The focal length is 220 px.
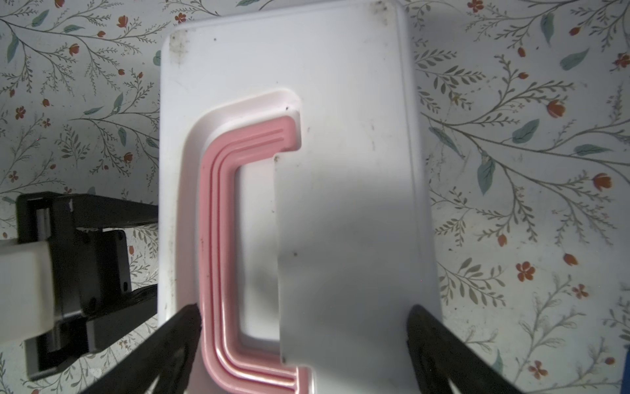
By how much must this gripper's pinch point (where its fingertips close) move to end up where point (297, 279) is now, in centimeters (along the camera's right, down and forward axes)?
(-0.2, -1.4, 0.5)

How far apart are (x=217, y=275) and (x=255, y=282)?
0.019 metres

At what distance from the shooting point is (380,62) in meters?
0.105

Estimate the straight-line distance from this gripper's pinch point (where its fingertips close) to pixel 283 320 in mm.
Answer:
10

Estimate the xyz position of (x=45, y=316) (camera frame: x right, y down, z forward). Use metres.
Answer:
(-0.145, 0.065, 0.123)

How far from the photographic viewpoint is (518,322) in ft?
0.656

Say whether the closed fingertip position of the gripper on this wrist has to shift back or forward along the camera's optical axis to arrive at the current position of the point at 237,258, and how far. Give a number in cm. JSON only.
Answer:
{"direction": "forward", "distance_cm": 2.1}

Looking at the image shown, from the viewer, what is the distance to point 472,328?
20.4 centimetres

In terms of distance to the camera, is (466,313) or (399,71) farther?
(466,313)

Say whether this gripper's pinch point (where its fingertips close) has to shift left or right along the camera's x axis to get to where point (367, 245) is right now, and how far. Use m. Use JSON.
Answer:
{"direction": "right", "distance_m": 0.029}

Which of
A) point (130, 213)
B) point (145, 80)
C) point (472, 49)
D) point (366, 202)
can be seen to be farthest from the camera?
point (145, 80)

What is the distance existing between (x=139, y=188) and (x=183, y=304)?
0.675ft

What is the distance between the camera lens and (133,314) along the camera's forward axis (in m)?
0.147

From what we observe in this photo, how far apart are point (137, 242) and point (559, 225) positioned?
1.412 feet

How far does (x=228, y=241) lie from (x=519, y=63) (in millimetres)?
314

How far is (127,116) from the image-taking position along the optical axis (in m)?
0.270

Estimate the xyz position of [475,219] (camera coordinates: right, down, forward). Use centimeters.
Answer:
(16.7, 2.4, 21.3)

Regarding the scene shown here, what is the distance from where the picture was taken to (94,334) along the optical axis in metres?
0.133

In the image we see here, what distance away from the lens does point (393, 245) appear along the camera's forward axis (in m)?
0.095

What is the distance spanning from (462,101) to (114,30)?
0.426 metres

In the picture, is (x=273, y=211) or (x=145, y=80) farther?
(x=145, y=80)

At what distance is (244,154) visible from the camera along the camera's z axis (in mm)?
115

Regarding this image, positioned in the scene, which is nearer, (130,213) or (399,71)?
(399,71)

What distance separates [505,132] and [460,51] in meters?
0.091

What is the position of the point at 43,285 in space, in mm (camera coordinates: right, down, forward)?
(-147, 49, 124)

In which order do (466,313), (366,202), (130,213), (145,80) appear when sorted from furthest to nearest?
(145,80)
(466,313)
(130,213)
(366,202)

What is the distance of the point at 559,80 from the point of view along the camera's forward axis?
0.708ft
